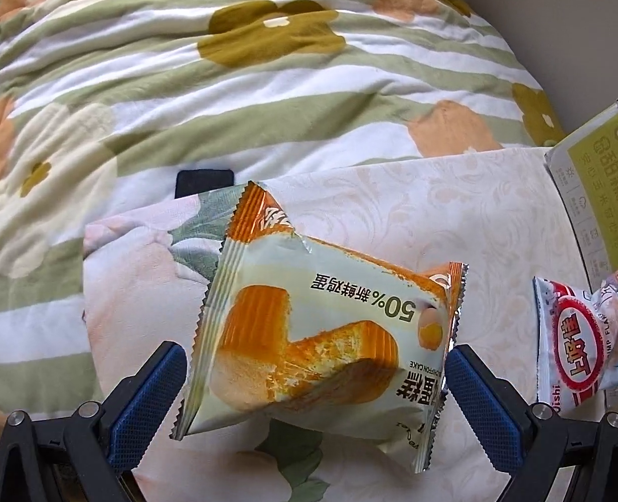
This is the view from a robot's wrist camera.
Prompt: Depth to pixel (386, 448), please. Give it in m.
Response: It's 0.105 meters away.

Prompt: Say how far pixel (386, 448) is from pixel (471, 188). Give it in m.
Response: I'd say 0.190 meters.

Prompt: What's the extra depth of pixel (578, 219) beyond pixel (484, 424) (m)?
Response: 0.152 meters, approximately.

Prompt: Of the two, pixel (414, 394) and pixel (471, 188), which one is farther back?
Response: Farther: pixel (471, 188)

